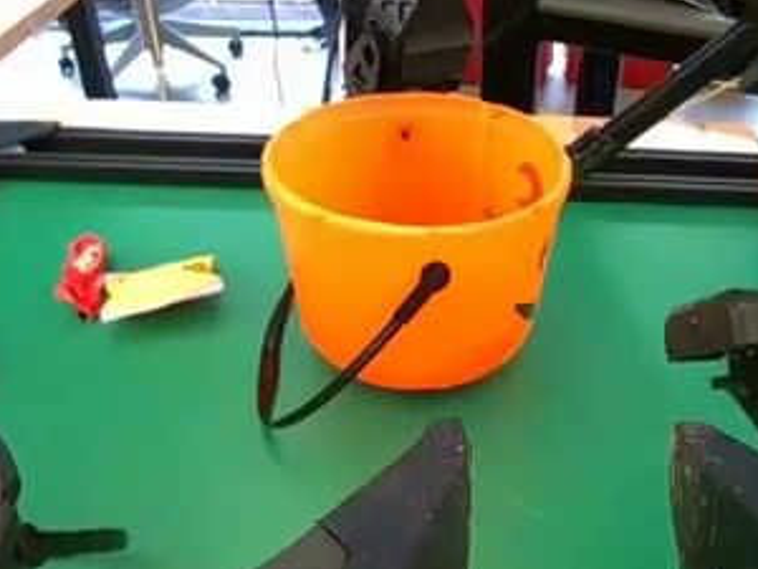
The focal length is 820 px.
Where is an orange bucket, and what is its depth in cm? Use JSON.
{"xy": [415, 178], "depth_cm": 57.2}
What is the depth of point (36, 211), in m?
0.67
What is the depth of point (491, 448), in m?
0.48
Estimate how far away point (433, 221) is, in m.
0.59
